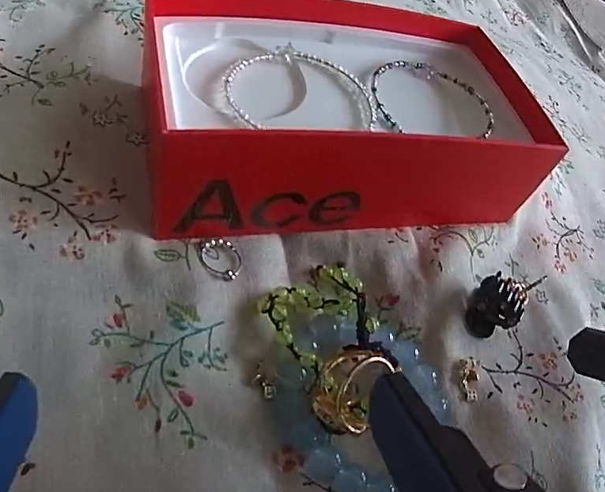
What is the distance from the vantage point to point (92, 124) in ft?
0.626

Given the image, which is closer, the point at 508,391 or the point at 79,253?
the point at 79,253

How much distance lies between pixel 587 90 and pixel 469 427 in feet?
1.258

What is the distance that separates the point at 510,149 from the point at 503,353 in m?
0.084

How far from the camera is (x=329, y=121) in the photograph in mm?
189

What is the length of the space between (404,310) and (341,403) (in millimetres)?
55

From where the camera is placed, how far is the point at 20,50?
204 mm

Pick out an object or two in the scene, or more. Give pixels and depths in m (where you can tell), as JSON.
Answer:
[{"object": "pearl-white bracelet", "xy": [293, 91]}, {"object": "red box", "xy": [348, 198], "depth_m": 0.184}, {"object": "small silver ring", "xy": [221, 259]}, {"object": "dark beaded bracelet", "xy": [431, 99]}, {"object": "green bead bracelet", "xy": [304, 308]}]

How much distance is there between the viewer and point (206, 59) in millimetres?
191

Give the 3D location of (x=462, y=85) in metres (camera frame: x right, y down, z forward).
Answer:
(0.082, -0.078, 0.225)

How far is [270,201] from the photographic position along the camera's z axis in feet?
0.568

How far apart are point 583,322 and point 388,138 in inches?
6.25

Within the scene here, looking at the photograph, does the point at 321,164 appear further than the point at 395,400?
Yes

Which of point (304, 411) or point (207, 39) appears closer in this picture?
point (304, 411)

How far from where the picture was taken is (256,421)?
15.1cm

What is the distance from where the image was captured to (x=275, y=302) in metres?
0.175

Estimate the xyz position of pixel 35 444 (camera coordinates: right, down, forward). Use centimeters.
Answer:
(-7.7, 6.0, 12.1)

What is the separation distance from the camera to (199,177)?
15.3 cm
